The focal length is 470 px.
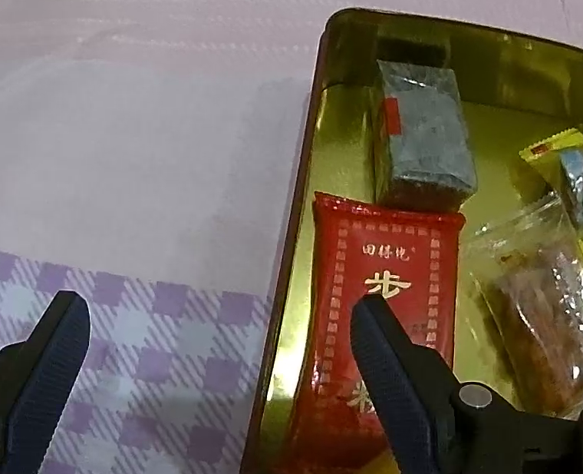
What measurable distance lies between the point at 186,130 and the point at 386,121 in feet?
0.295

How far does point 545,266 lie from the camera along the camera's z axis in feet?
0.533

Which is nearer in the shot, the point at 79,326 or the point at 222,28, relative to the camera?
the point at 79,326

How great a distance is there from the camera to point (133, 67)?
0.729ft

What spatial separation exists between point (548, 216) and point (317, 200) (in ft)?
0.321

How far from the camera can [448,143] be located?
174 mm

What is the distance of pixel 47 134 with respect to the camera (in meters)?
0.205

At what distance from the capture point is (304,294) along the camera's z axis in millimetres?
174

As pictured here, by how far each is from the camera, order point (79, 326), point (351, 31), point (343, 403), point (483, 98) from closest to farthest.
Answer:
point (79, 326) < point (343, 403) < point (351, 31) < point (483, 98)

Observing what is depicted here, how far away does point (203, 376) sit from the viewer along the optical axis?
16.6 centimetres

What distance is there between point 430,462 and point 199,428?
106 mm

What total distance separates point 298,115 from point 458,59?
0.078 m

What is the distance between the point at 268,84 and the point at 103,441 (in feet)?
0.567

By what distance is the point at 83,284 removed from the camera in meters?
0.177

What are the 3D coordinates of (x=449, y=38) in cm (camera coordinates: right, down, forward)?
(6.9, -8.0, 17.8)

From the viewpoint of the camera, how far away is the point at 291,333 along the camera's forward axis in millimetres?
168

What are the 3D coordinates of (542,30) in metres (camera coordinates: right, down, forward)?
(0.161, -0.118, 0.243)

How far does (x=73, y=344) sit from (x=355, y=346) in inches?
2.57

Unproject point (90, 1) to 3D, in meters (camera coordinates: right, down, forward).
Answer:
(-0.121, -0.143, 0.245)

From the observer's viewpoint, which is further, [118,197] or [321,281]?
[118,197]

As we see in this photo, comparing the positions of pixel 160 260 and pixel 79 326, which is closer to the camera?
pixel 79 326

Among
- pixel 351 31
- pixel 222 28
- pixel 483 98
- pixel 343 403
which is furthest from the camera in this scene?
pixel 222 28

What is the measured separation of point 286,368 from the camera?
0.163 m
